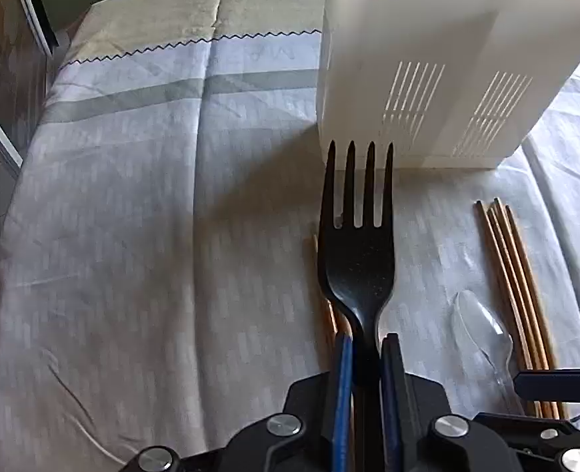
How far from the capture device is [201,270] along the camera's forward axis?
0.23 metres

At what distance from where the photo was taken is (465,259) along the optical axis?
0.24 metres

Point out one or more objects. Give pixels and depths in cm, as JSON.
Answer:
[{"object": "pale patterned cloth", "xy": [155, 223], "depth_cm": 24.8}, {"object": "white slotted utensil holder", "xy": [455, 43], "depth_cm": 16.5}, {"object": "black plastic fork", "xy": [358, 244], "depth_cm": 14.1}]

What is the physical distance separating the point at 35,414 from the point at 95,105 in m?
0.23

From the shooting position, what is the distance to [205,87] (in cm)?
30.1

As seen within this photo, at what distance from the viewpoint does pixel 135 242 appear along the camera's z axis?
0.794 feet

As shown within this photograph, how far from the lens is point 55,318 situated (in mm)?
219

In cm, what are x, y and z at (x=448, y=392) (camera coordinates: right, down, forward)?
(8.5, 8.6, 20.2)

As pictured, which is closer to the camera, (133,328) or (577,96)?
(133,328)

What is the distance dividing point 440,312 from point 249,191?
138mm

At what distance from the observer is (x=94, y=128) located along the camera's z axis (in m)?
0.28

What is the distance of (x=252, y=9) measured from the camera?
0.35 meters

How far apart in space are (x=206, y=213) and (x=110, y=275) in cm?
7.1

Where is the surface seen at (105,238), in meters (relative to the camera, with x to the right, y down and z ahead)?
(-0.118, 0.001, 0.243)

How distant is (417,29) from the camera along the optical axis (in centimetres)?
15.8

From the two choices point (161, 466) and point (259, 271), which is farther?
point (259, 271)

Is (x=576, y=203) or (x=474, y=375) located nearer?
(x=474, y=375)

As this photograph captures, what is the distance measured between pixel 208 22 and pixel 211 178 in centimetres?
18.2
